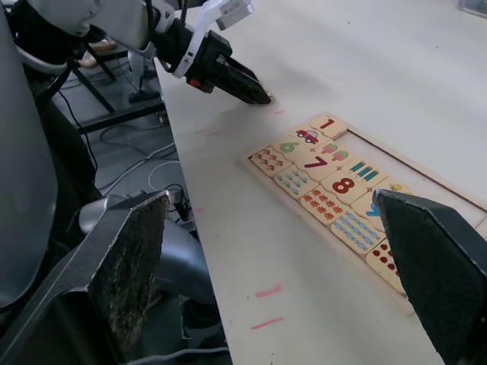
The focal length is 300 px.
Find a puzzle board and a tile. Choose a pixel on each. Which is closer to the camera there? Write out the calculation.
Puzzle board: at (325, 167), depth ≈ 28.8 cm
Tile: at (354, 230), depth ≈ 23.7 cm
Compare the depths: 23.7 < 28.8
Closer to the camera: tile
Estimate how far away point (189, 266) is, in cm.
48.0
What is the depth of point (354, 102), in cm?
36.4
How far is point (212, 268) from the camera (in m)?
0.23
